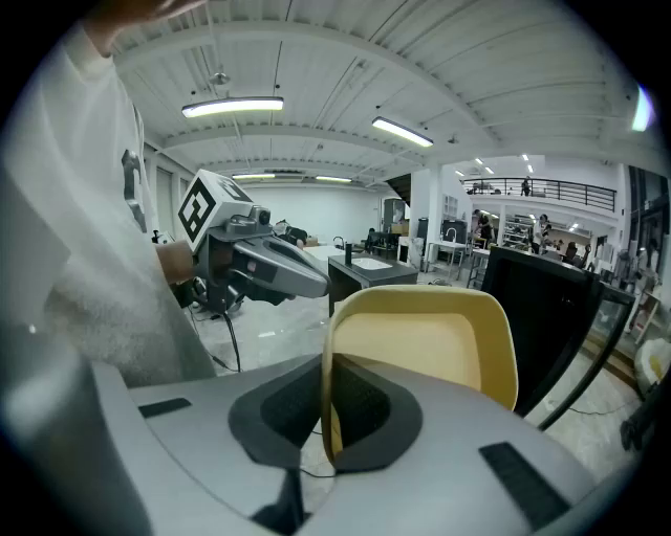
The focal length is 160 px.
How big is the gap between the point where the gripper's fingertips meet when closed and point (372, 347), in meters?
0.051

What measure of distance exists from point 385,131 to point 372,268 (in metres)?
2.954

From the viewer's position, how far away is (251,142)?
250.9 centimetres

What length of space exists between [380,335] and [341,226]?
17.274 feet

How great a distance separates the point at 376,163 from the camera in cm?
385.2

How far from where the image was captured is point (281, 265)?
5.70 inches

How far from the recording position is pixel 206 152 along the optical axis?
2.388 m

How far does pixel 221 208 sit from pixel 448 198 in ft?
16.858

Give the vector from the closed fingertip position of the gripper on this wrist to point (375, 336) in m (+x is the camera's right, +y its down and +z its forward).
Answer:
(0.045, 0.004, 0.028)

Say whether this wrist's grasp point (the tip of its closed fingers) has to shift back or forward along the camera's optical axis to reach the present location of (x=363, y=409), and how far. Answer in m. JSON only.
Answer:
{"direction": "back", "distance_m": 0.037}

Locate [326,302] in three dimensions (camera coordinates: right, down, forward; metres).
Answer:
(-0.094, 0.410, 2.243)

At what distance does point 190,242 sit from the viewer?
12.9 cm

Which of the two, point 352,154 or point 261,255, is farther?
point 352,154

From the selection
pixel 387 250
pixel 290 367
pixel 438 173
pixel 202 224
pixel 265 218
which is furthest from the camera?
pixel 387 250

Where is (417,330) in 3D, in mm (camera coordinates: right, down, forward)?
(82, 55, 139)

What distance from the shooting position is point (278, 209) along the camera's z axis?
4.554 meters

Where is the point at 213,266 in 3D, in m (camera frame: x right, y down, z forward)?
(-0.122, -0.007, 0.139)

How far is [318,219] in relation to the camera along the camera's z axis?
16.201ft

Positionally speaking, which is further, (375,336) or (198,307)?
(198,307)

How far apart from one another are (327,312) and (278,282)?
1.922 m

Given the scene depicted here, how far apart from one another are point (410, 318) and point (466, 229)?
14.325 feet

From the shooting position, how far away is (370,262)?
141.2cm

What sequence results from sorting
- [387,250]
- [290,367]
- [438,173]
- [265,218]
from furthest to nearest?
[387,250] > [438,173] > [265,218] > [290,367]

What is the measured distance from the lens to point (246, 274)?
0.490ft

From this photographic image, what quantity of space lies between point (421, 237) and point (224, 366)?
182.17 inches

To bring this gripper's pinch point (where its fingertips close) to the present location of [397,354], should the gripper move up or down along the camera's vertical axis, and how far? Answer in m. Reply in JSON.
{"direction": "down", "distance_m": 0.022}

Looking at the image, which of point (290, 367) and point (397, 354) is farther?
point (397, 354)
